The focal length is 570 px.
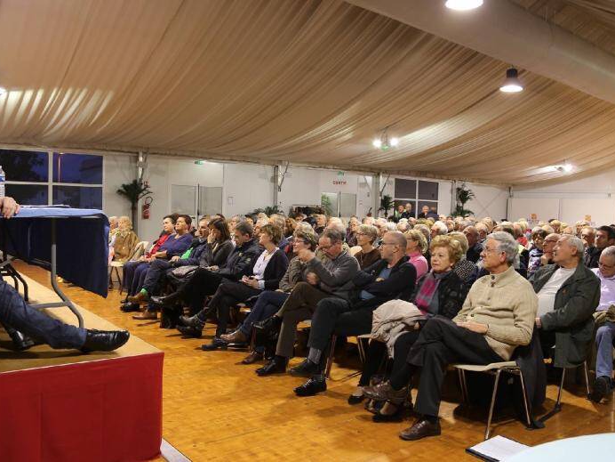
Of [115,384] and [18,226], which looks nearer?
[115,384]

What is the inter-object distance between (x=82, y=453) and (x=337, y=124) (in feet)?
31.8

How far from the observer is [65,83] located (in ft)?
27.3

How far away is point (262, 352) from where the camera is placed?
469cm

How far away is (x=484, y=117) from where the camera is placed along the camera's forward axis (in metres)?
12.0

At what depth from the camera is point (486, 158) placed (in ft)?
53.5

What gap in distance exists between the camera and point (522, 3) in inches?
259

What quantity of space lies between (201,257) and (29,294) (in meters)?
2.17

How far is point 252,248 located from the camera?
5.46 meters

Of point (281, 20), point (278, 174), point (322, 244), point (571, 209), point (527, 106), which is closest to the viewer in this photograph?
point (322, 244)

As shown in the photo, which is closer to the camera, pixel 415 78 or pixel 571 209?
pixel 415 78

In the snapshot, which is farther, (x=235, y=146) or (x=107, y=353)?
(x=235, y=146)

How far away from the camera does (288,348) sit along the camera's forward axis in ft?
14.1

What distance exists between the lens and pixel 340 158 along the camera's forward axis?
15.0 m

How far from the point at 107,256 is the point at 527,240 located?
7093 mm

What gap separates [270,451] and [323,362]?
1.16 metres

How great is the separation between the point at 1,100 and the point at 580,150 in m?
14.7

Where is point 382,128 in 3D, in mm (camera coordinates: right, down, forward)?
(1612, -2195, 12154)

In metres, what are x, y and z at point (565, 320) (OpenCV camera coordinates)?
(1.65, 0.57, 3.63)

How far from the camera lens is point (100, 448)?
8.54 feet

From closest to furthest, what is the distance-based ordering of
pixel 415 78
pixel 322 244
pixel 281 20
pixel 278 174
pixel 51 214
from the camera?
1. pixel 51 214
2. pixel 322 244
3. pixel 281 20
4. pixel 415 78
5. pixel 278 174

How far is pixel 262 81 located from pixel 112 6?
9.91 feet

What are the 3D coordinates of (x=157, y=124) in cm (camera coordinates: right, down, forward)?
(-286, -203, 1076)
